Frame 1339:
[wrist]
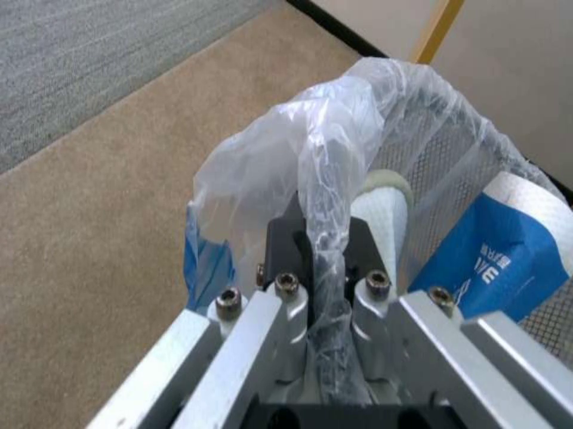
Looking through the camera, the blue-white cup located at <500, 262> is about 16.3 cm away.
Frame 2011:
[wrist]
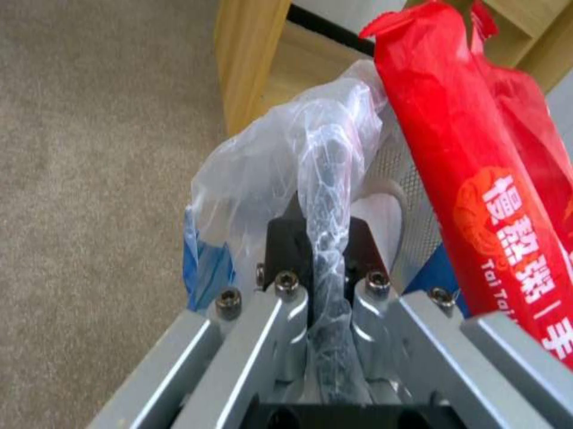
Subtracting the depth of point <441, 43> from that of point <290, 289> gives -2.8 cm.
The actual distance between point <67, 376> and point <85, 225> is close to 16.0 cm.
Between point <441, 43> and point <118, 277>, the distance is 42.4 cm.
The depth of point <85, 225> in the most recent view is 41.7 cm.
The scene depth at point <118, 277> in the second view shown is 40.0 cm.
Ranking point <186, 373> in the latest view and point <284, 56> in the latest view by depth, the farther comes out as point <284, 56> in the latest view.
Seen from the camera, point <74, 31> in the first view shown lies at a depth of 73.9 cm.
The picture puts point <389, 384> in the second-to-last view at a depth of 9.4 cm.
